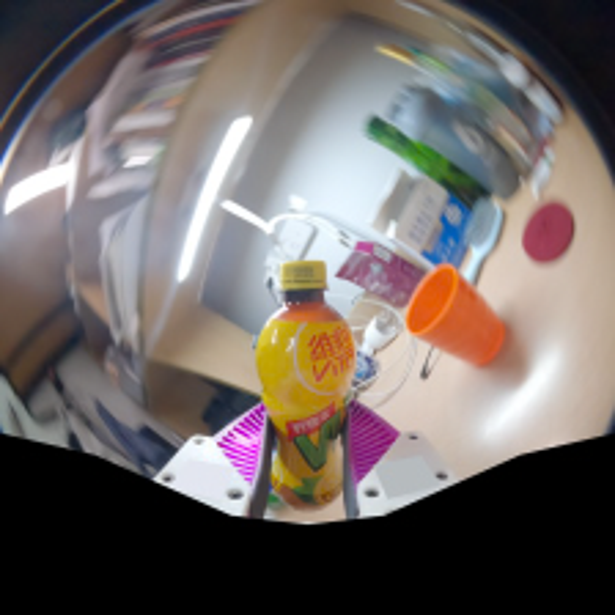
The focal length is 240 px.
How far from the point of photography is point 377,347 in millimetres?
476

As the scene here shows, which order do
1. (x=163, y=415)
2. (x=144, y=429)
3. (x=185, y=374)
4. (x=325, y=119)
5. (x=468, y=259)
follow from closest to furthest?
(x=468, y=259), (x=325, y=119), (x=144, y=429), (x=163, y=415), (x=185, y=374)

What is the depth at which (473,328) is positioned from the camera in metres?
0.17

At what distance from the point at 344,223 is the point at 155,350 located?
568 millimetres

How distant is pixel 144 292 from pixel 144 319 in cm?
7.4

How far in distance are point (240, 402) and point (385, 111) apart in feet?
2.97

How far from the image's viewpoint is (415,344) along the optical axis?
0.36 meters

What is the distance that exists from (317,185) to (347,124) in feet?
0.60

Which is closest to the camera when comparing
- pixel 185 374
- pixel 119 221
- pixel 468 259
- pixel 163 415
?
pixel 119 221

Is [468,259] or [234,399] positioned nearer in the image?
[468,259]

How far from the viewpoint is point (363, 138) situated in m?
0.46

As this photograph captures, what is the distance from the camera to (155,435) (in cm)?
58.2

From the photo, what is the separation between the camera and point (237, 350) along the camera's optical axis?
2.035 ft

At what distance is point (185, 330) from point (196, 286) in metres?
0.12

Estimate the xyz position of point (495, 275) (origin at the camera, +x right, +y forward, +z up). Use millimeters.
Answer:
(238, 234, 39)

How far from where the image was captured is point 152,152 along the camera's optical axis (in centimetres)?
28.0

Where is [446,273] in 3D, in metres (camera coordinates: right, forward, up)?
(0.137, 0.210, 0.033)

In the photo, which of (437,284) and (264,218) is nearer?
(437,284)

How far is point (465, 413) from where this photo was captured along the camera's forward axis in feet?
0.60

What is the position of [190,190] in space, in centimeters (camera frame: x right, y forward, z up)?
(-18.7, 31.4, 18.3)

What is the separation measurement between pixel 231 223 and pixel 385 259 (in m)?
0.47

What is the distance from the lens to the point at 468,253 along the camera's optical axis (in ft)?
1.04

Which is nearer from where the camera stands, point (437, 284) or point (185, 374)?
point (437, 284)
